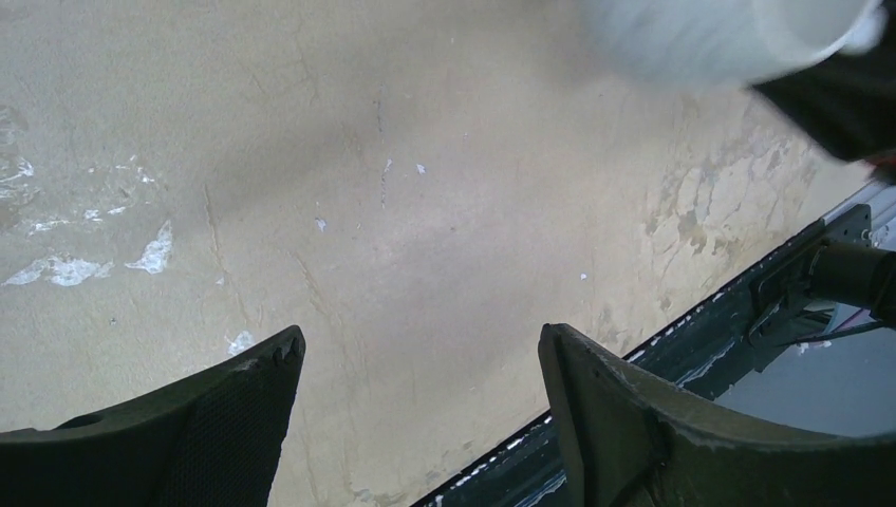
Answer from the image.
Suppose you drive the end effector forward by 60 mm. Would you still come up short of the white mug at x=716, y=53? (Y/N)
Y
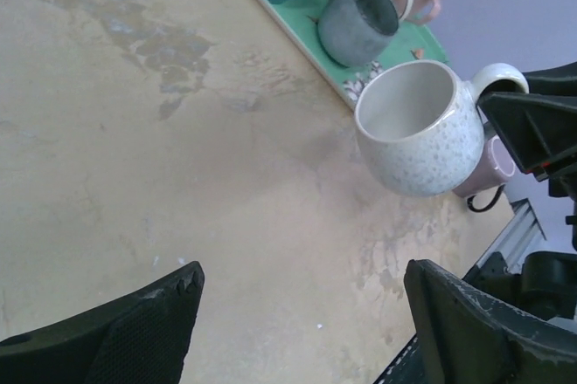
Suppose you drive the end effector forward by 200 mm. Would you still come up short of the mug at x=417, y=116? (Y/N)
N
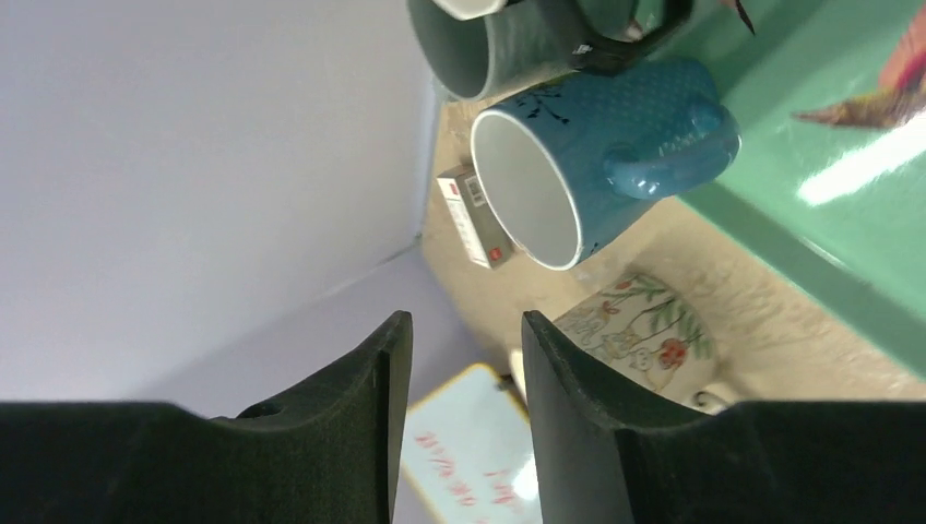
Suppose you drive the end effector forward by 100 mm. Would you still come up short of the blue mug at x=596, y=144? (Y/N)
N
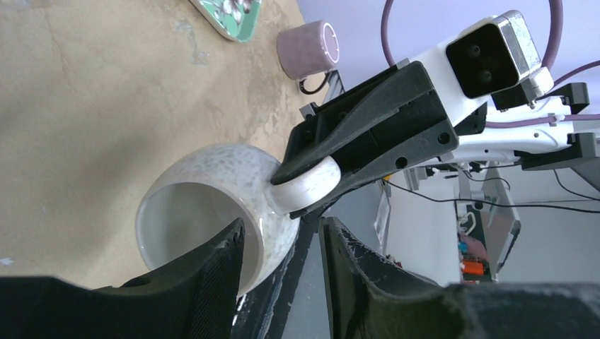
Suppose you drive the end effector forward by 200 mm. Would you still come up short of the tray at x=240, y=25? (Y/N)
Y
